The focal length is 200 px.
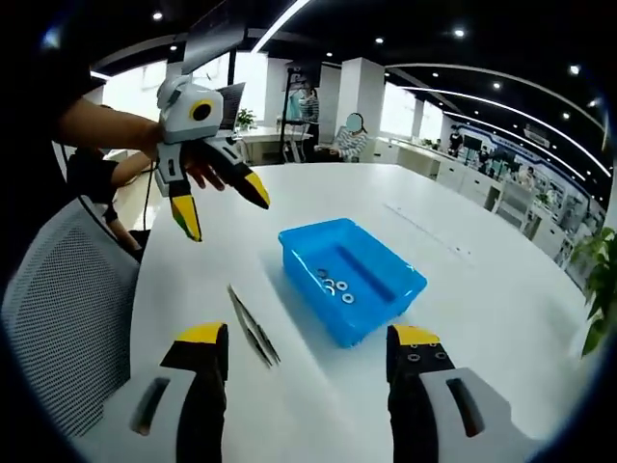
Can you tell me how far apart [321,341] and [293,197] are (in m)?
0.384

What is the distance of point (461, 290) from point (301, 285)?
0.268 metres

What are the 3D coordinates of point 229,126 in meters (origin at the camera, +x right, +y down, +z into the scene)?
(-0.339, -0.468, 0.734)

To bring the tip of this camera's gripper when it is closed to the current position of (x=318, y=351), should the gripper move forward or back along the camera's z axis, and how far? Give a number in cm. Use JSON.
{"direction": "forward", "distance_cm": 6.1}

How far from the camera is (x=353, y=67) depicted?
3121mm

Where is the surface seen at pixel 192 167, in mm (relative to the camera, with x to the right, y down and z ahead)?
(-167, -98, 245)

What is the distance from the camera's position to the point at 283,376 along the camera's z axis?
0.524ft

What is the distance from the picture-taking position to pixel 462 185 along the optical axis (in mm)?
1891

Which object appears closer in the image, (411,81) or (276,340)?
(276,340)

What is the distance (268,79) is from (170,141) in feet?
14.760

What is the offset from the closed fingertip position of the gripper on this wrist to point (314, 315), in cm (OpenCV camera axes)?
(0.2, 3.1, 10.1)

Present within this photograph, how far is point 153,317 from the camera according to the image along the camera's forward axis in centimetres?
18.2

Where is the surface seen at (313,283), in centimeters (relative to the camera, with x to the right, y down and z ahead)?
(0.5, 4.9, 21.1)

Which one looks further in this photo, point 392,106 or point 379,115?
point 392,106

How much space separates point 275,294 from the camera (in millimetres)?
248

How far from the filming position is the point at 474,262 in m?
0.333

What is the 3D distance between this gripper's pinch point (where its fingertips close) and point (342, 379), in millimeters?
89

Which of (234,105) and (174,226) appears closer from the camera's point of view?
(174,226)

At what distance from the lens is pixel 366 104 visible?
352.7cm

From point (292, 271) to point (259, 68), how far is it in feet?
15.160

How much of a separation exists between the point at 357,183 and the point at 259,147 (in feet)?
8.063

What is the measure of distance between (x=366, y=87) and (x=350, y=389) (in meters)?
4.666

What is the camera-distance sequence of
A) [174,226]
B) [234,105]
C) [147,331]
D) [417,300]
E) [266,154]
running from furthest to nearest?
[266,154] > [234,105] > [174,226] > [417,300] > [147,331]

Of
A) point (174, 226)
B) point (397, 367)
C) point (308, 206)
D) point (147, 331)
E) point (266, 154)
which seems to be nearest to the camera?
point (397, 367)

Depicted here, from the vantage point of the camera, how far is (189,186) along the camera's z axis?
18.2 centimetres

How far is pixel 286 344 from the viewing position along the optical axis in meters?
0.190

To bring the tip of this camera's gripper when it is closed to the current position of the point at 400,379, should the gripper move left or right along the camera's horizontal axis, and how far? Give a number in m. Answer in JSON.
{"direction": "right", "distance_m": 0.045}
